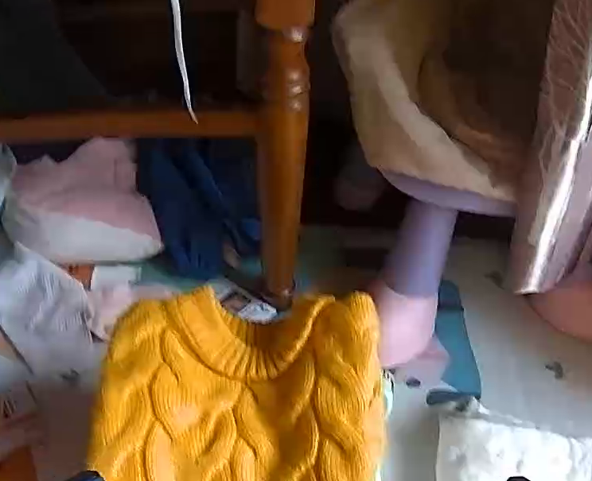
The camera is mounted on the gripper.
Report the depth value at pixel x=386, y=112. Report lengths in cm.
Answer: 56.7 centimetres
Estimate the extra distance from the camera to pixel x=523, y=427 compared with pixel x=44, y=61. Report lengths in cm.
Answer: 10.7 centimetres
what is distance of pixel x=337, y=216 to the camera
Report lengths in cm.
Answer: 80.7 centimetres
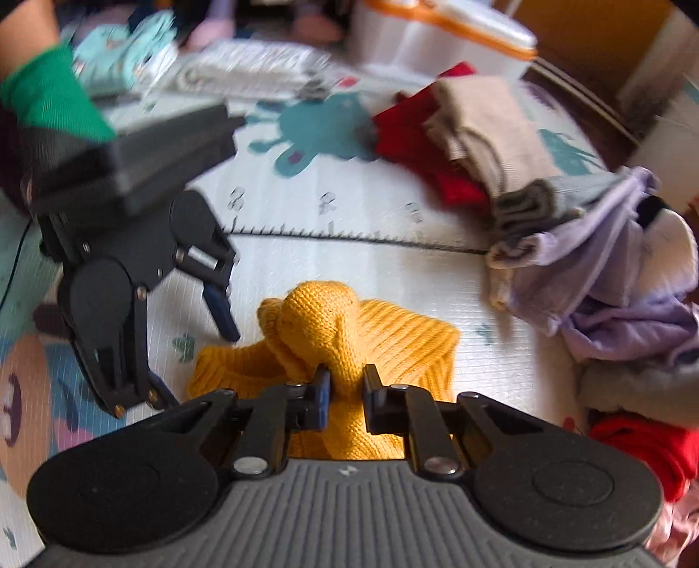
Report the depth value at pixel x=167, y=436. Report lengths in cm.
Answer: 6.2 centimetres
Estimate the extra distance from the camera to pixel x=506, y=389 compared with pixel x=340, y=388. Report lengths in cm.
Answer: 19.6 centimetres
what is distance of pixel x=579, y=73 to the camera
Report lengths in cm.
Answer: 90.1 centimetres
